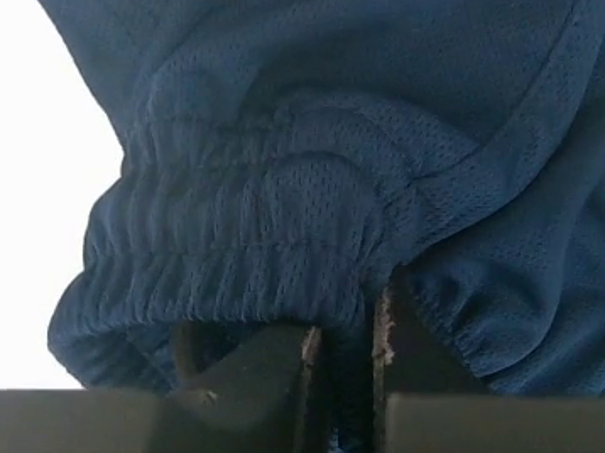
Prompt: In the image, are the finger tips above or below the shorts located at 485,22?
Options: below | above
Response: below

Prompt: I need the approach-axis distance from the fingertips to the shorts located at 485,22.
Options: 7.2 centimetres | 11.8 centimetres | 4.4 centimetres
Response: 4.4 centimetres

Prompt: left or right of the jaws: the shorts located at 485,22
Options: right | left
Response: right

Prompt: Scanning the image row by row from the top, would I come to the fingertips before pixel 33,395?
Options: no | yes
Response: yes

